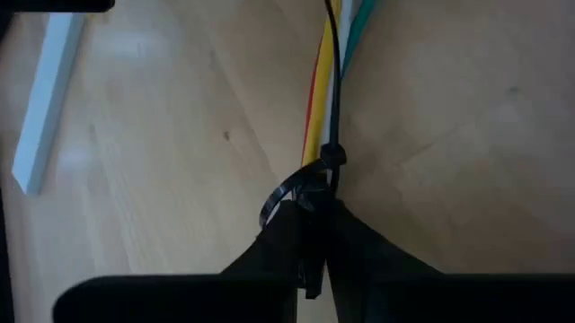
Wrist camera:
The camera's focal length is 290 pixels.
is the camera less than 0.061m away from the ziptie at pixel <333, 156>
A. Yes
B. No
B
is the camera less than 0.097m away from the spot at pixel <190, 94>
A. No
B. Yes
A
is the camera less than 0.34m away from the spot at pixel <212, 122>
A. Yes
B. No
A
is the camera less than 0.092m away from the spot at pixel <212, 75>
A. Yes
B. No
B
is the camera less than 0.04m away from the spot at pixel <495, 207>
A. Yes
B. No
B
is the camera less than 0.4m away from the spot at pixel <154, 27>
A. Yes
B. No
A
